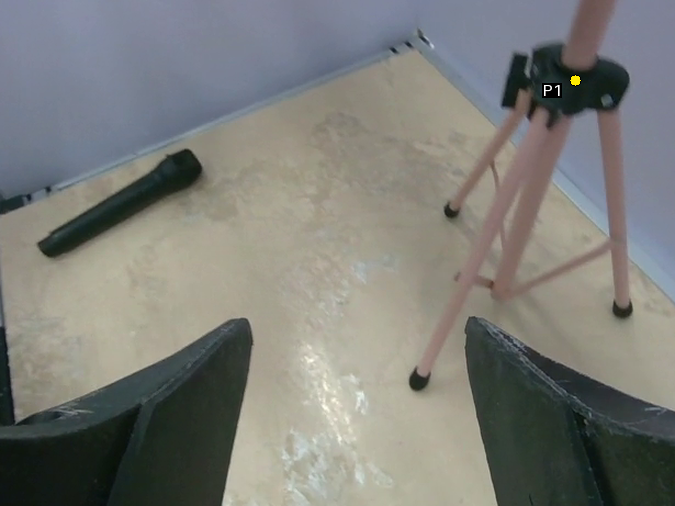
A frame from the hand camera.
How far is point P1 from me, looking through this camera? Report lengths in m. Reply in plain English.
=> Looks like 0.278 m.
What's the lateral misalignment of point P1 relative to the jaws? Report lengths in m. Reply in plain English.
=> 0.129 m right, roughly.
